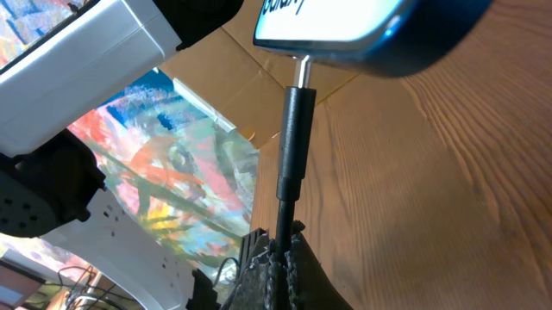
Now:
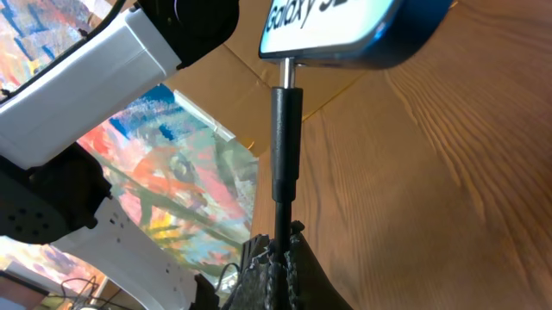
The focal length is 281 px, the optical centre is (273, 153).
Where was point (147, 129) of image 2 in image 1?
[145, 118]
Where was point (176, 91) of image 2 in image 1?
[175, 79]
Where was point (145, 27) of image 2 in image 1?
[142, 2]
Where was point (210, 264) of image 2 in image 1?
[207, 256]
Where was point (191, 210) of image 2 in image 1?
[190, 201]
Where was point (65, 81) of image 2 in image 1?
[50, 61]
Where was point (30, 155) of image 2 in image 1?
[16, 141]
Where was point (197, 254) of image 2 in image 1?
[194, 245]
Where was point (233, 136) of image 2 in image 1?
[233, 127]
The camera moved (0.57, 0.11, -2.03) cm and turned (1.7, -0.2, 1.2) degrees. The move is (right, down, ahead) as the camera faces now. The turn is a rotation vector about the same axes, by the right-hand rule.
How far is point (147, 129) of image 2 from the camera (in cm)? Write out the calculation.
Same point in image 1: (145, 118)
Lens distortion: small
Without the rotation = (145, 118) rotated by (-1.7, 0.2, -1.2) degrees = (146, 129)
Shift in x = 146 - 147 = -1 px, too small to triangulate
Estimated depth ≈ 92.8 cm
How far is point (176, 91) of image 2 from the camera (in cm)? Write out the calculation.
Same point in image 1: (175, 79)
Lens distortion: small
Without the rotation = (175, 79) rotated by (-1.7, 0.2, -1.2) degrees = (175, 90)
Shift in x = 175 - 176 = -1 px, too small to triangulate
Estimated depth ≈ 82.9 cm
